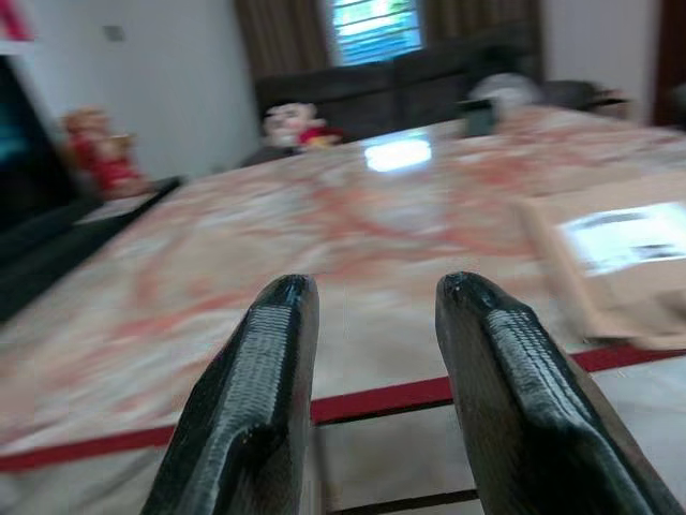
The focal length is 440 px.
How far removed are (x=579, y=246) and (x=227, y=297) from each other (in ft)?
0.995

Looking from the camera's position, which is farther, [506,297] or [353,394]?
[353,394]

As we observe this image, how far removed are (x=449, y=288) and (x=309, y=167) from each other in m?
0.805

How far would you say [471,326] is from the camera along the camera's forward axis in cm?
7.5

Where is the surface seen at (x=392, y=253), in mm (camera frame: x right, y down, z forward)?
(42, -1, 414)

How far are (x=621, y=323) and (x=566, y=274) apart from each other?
64 mm

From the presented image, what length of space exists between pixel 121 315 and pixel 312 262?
19.9cm

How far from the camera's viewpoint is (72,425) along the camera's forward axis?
291 millimetres

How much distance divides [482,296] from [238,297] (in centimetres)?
35.3

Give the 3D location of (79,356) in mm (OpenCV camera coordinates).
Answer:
(-236, 89, 378)

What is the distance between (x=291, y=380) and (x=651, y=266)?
0.972 ft

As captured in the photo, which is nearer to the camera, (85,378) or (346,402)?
(346,402)

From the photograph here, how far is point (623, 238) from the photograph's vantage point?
0.317 meters

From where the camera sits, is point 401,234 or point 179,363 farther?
point 401,234

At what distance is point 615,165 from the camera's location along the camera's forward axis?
49.1 cm

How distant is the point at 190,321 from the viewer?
387 millimetres

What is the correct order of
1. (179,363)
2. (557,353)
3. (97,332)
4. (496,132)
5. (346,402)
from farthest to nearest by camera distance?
(496,132)
(97,332)
(179,363)
(346,402)
(557,353)

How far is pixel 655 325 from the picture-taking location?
239 millimetres

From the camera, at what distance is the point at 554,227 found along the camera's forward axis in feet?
1.195

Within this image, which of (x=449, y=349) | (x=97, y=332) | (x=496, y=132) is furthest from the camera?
(x=496, y=132)

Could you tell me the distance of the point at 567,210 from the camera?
38.5 centimetres

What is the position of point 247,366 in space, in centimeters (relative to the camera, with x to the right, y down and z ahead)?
(-1.4, 1.6, 6.2)

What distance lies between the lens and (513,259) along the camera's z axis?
0.349 m
